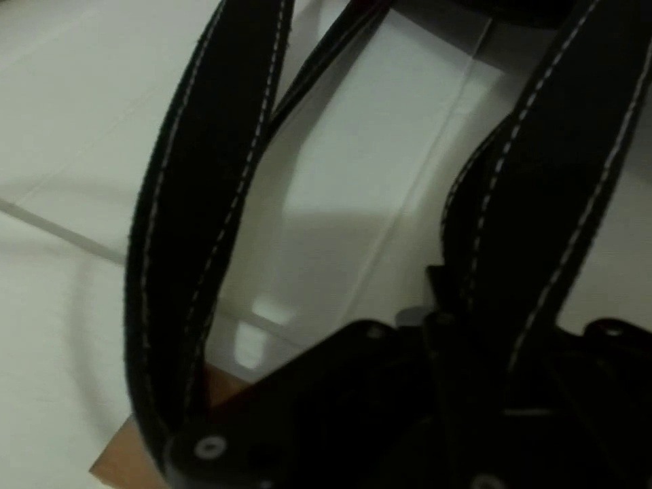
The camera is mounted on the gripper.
Query: I want to know how far pixel (360, 236) is from the black bag at (549, 157). Answer in a sentence.
Result: The distance is about 15.0 cm.
Query: Work out how far the black bag at (549, 157) is from the camera's viewpoint. Answer in a sentence.
Result: It's about 10.9 cm away.
Query: Camera distance of pixel (37, 257)? Answer in a sentence.
Result: Pixel (37, 257) sits about 21.2 cm away.
